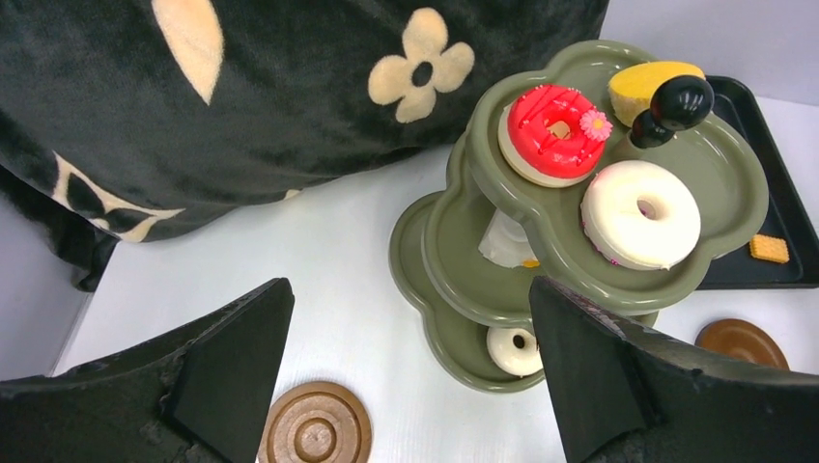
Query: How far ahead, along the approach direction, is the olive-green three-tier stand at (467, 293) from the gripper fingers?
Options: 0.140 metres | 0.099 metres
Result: 0.099 metres
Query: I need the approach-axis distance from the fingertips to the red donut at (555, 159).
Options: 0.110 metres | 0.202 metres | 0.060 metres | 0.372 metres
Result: 0.110 metres
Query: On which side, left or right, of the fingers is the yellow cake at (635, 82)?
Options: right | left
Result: right
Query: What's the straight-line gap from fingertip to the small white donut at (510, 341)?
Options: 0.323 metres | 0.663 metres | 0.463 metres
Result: 0.323 metres
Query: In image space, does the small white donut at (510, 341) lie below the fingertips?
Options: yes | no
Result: yes
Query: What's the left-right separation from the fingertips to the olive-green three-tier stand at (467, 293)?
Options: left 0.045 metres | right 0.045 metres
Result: right 0.045 metres
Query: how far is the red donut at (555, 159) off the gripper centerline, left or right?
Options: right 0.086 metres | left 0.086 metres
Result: right 0.086 metres
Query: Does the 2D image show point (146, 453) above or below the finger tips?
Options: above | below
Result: below
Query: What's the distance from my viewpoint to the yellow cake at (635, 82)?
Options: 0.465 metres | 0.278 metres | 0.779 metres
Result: 0.278 metres
